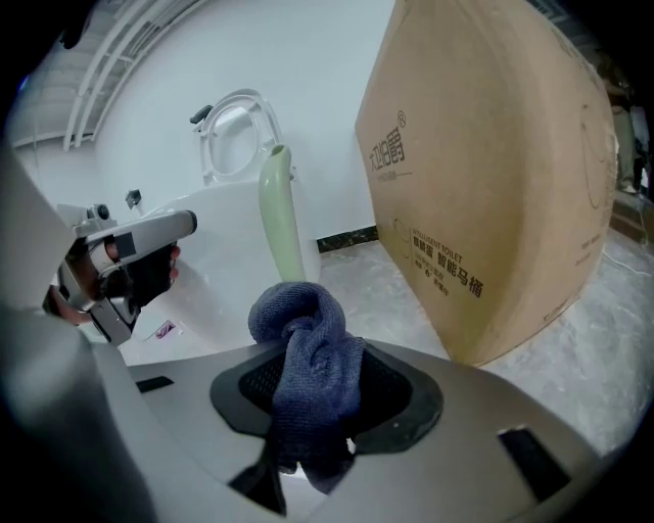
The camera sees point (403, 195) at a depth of thirty-five centimetres.
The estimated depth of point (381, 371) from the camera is seven centimetres.
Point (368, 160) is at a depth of fifty-eight centimetres.
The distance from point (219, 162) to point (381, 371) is eighty-two centimetres.
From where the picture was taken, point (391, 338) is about thirty-four centimetres away.
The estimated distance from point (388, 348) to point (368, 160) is seventy-one centimetres.
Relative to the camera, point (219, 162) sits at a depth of fifty-one centimetres.
